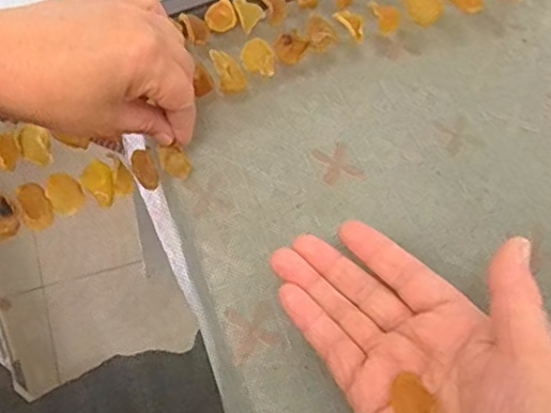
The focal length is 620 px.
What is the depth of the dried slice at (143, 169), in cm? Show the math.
Edge pixels: (136, 149), (153, 190)
Real size ~ 2.6 cm
Size in the image = sqrt((153 - 136)**2 + (190 - 149)**2) = 44 px
Distance = focal length * real size / size in the image = 620 * 2.6 / 44 = 36.6 cm
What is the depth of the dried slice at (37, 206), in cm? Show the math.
Edge pixels: (25, 183), (44, 228)
Real size ~ 2.9 cm
Size in the image = sqrt((44 - 25)**2 + (228 - 183)**2) = 49 px
Distance = focal length * real size / size in the image = 620 * 2.9 / 49 = 36.7 cm
